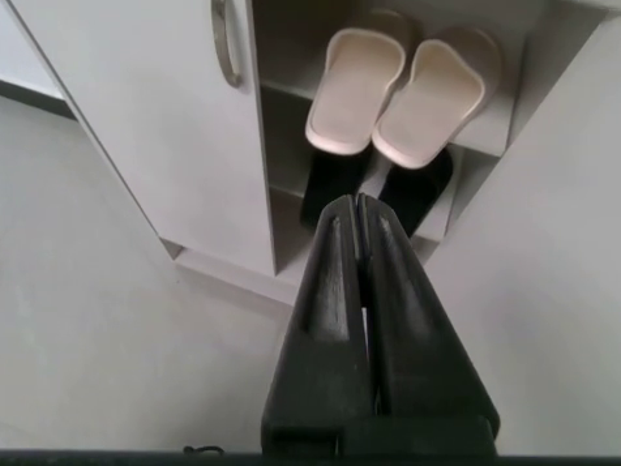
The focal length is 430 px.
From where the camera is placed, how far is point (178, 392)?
0.915 m

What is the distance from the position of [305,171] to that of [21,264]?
2.391 ft

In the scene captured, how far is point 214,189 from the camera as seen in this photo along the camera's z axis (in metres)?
0.666

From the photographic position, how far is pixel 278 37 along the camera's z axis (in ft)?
1.778

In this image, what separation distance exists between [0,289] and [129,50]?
770 millimetres

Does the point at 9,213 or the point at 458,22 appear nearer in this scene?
the point at 458,22

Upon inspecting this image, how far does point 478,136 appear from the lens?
485 millimetres

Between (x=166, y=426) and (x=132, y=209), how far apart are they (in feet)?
1.628

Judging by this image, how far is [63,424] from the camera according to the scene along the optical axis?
0.900 m

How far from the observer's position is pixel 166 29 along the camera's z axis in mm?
432

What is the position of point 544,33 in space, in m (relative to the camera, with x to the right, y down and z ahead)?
(0.256, -0.219, 0.453)

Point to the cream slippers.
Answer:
(352, 88)

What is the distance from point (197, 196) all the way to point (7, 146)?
29.39 inches

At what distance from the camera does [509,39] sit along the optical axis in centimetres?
51.6

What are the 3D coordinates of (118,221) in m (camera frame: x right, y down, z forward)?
(-0.459, -0.028, 1.030)

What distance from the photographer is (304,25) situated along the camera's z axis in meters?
0.547
